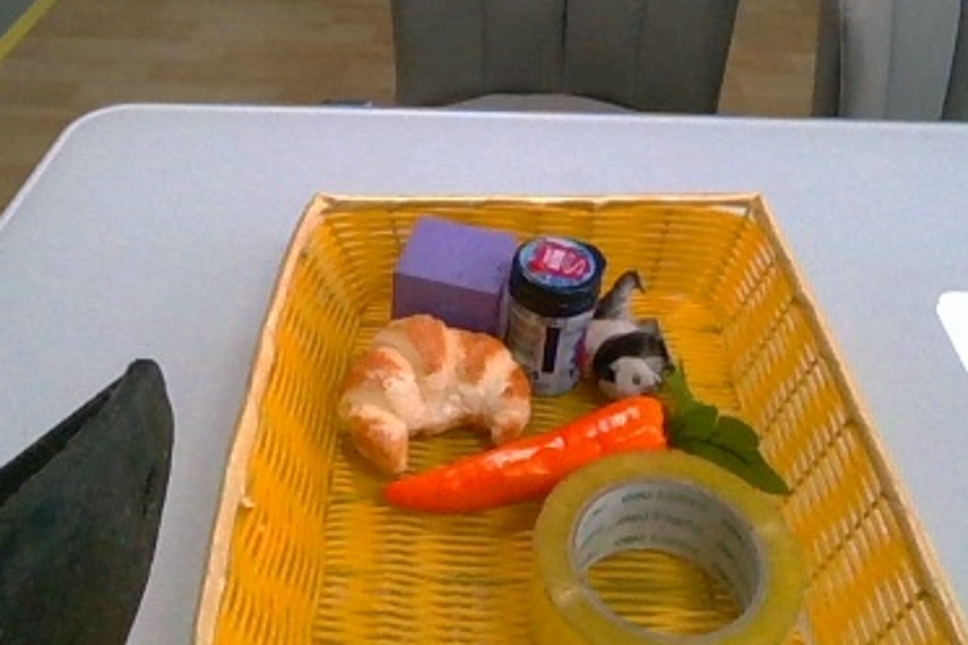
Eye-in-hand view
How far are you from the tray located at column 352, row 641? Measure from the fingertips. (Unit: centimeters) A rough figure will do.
approximately 37 cm

